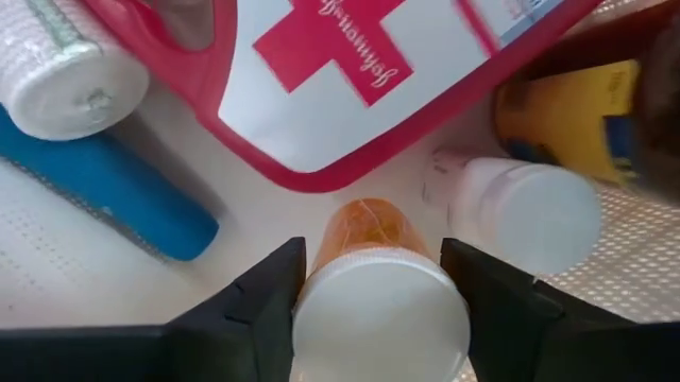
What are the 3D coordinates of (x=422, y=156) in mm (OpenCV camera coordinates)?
(43, -20, 191)

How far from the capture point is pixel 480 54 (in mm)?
100

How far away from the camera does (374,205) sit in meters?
0.13

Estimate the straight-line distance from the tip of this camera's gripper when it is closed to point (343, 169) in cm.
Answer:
2.8

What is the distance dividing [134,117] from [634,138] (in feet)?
0.72

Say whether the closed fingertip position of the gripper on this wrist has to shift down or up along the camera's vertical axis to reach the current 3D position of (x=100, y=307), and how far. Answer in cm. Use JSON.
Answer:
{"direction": "down", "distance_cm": 4.8}

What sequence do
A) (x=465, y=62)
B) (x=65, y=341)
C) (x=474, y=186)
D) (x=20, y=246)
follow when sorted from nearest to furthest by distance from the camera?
1. (x=65, y=341)
2. (x=465, y=62)
3. (x=474, y=186)
4. (x=20, y=246)

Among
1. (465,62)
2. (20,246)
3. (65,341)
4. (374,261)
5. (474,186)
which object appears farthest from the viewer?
(20,246)

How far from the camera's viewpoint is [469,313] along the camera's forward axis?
8.3cm

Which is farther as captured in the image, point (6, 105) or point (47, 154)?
point (47, 154)

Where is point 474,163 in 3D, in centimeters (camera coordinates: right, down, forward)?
(5.2, -1.1, 13.7)

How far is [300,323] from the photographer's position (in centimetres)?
8.2

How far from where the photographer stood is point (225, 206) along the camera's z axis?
7.69 inches

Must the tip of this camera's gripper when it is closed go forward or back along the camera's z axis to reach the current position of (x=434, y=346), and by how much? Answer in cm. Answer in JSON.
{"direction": "back", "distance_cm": 2.5}

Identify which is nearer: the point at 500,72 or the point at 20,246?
the point at 500,72

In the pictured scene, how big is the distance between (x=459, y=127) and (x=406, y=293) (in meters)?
0.13

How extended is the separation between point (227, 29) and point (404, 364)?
0.346 feet

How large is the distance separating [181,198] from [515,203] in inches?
5.85

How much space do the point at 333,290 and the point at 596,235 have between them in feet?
0.30

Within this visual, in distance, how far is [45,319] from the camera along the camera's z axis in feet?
0.67

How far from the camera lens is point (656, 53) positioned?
0.09 meters

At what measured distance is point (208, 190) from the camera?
0.19m

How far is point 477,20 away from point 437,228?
12.3 centimetres

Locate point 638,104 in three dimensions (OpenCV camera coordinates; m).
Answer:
(0.083, -0.025, 0.097)

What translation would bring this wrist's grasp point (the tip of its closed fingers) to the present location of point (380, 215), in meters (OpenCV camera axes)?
(0.002, -0.010, 0.010)

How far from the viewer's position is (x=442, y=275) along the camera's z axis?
8.1cm
